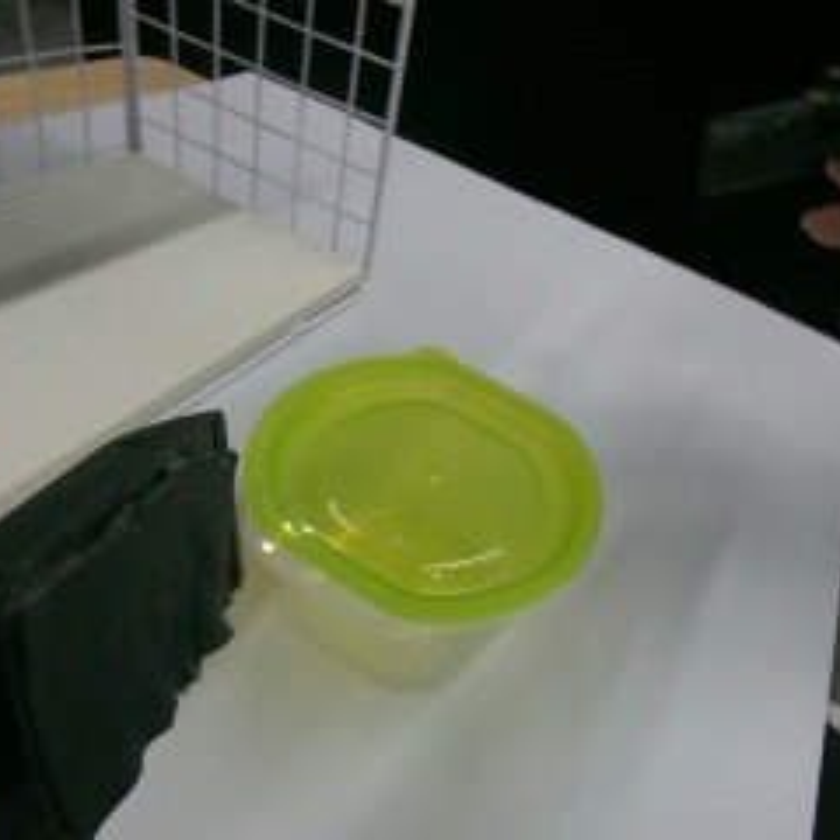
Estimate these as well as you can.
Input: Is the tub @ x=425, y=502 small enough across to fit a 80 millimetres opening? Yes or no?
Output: no
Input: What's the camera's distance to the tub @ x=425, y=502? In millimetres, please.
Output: 224 millimetres from the camera.
